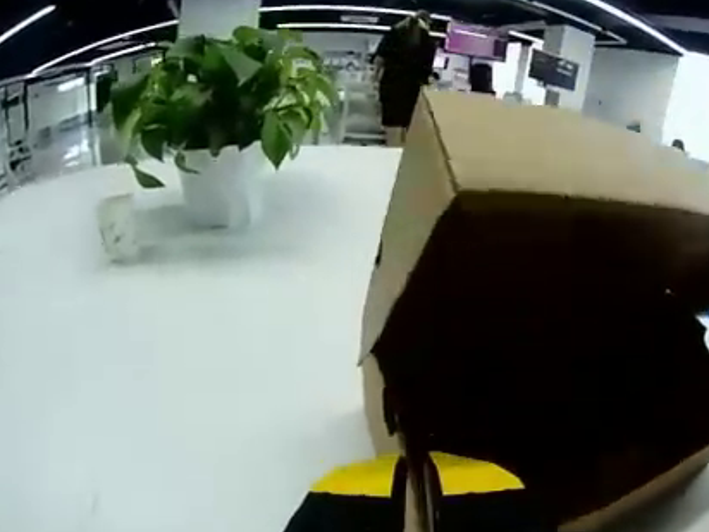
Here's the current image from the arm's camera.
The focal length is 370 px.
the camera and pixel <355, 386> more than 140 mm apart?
Yes
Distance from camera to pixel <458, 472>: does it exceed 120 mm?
No
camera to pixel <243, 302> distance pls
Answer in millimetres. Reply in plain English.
It's roughly 382 mm from the lens.
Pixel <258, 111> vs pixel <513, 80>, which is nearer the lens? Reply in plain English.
The closer one is pixel <258, 111>.
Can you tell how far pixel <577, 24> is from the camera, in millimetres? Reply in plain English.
Pixel <577, 24> sits about 4378 mm away.
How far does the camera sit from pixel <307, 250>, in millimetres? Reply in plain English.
484 mm or so.
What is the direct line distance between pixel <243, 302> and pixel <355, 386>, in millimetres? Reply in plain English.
Around 166 mm.
